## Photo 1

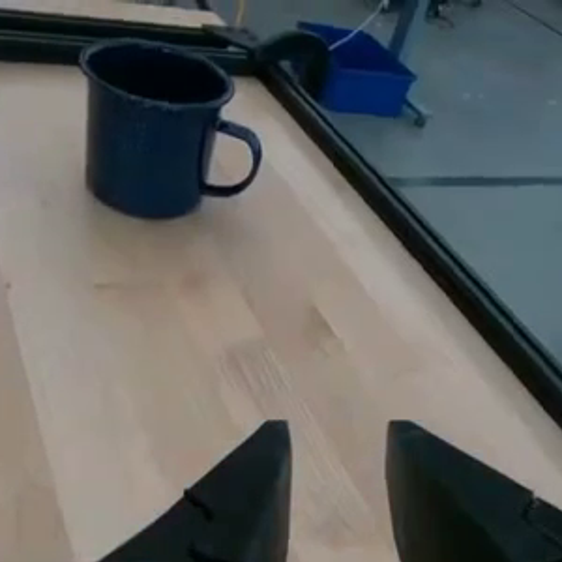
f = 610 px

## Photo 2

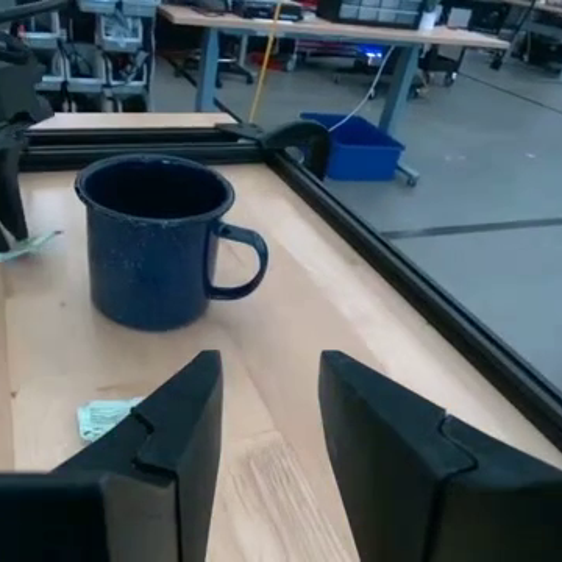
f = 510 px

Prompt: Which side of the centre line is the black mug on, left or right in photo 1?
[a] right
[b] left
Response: b

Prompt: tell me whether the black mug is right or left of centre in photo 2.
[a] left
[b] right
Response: a

